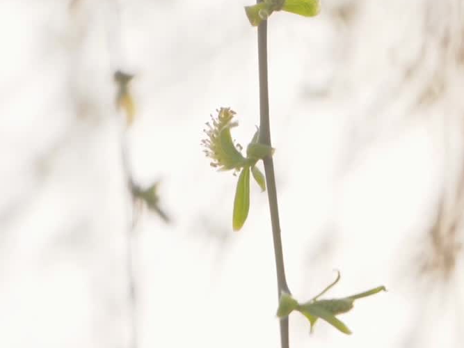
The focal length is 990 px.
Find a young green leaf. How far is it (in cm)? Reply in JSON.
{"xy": [324, 306], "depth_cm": 19.4}
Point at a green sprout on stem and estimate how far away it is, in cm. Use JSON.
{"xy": [235, 160], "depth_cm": 19.5}
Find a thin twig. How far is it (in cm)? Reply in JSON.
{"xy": [126, 157], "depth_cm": 26.4}
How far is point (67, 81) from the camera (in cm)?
26.0
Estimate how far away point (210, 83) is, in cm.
26.9
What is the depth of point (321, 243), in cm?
27.8
